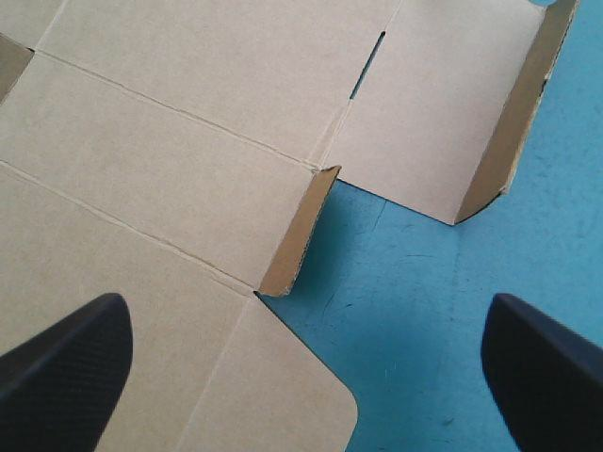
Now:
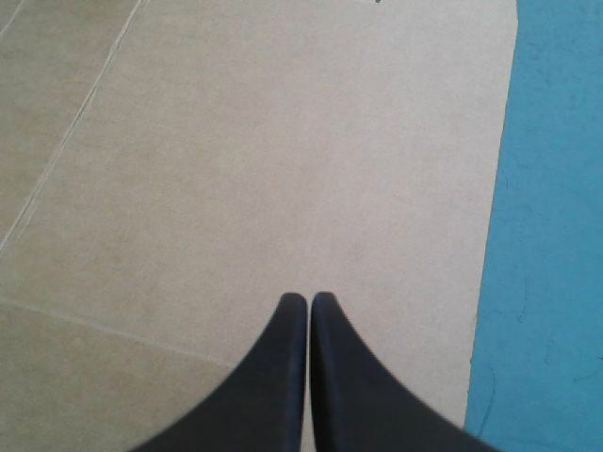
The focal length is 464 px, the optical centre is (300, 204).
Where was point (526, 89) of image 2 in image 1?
[532, 215]
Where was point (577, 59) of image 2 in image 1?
[589, 176]
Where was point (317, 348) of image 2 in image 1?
on the gripper
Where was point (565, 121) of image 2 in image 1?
[572, 252]
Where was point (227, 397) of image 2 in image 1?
on the gripper
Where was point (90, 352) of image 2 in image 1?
out of view
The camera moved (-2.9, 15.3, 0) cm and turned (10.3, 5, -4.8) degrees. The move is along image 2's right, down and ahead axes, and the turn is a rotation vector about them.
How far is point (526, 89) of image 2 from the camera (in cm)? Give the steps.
Same point in image 1: (532, 215)
Lens distortion: small
With the camera's turn undone = (532, 215) rotated by (-10.3, -5, 4.8) degrees = (483, 315)
Parallax in y = 315 − 89 = 226 px
Pixels from centre = 315 − 204 = 111 px
Depth = (focal length × move down − pixels from centre × move ahead) ÷ parallax = (464 × 15.3 − 111 × 0) ÷ 226 = (7099.2 − 0) ÷ 226 = 7099.2 ÷ 226 = 31.4 cm
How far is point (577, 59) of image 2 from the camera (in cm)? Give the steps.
Same point in image 1: (589, 176)
Lens distortion: small
With the camera's turn undone = (589, 176) rotated by (-10.3, -5, 4.8) degrees = (536, 281)
Parallax in y = 281 − 59 = 222 px
Pixels from centre = 281 − 204 = 77 px
Depth = (focal length × move down − pixels from centre × move ahead) ÷ parallax = (464 × 15.3 − 77 × 0) ÷ 222 = (7099.2 − 0) ÷ 222 = 7099.2 ÷ 222 = 32.0 cm
